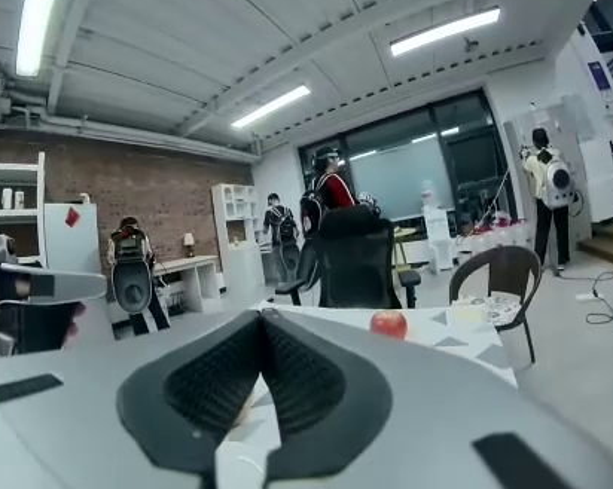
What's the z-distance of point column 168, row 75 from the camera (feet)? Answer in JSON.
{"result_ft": 5.7}

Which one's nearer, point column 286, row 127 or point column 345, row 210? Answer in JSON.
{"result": "point column 345, row 210"}

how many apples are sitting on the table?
just one

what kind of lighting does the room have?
bright white ceiling tube lights

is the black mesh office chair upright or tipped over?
the office chair is standing upright.

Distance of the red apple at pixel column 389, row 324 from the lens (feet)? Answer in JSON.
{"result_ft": 1.5}

